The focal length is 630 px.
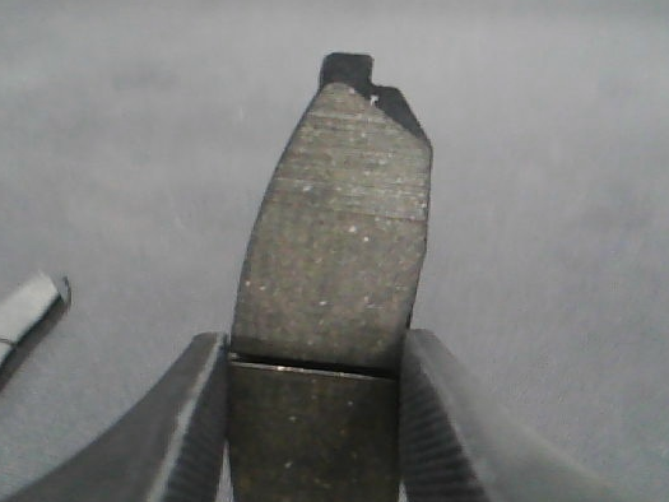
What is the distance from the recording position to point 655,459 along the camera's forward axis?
1.084ft

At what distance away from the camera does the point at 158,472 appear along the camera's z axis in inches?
2.89

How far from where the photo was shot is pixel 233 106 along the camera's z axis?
587mm

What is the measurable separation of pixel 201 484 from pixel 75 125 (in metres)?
0.551

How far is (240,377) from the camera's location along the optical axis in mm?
123

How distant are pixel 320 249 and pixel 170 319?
12.08 inches

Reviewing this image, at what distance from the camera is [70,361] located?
0.391 meters

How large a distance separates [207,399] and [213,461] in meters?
0.015

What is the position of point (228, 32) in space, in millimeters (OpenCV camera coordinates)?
(-119, -247, 699)

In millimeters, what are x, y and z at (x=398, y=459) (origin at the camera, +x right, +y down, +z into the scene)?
(12, 41, 127)

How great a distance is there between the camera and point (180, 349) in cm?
39.1

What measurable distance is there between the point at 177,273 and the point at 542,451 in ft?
1.247

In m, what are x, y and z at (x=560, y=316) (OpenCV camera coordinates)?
(0.138, 0.040, 0.395)

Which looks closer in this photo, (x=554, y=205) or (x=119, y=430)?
(x=119, y=430)

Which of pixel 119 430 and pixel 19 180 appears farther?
pixel 19 180

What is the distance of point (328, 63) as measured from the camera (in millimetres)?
130

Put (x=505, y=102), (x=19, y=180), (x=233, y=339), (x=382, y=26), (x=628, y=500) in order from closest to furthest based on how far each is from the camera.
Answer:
(x=628, y=500) < (x=233, y=339) < (x=19, y=180) < (x=505, y=102) < (x=382, y=26)

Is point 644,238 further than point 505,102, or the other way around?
point 505,102

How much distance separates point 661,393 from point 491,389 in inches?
3.55

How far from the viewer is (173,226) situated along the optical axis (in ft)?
1.550

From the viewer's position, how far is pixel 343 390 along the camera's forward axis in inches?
4.86

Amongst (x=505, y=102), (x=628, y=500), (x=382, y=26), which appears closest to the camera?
(x=628, y=500)

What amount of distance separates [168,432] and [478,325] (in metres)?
0.330
